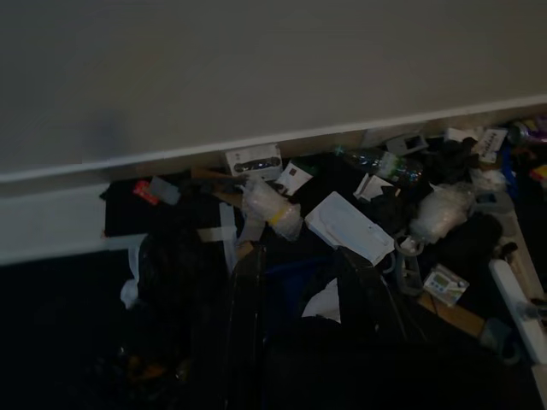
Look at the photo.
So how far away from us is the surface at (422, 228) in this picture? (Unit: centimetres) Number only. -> 61.7
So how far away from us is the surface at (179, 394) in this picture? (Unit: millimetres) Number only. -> 561
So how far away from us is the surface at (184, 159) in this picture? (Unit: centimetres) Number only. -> 65.0
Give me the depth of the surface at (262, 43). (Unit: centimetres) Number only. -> 42.1
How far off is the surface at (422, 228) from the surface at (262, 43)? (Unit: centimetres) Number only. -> 41.6
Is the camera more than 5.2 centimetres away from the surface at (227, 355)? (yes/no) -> Yes
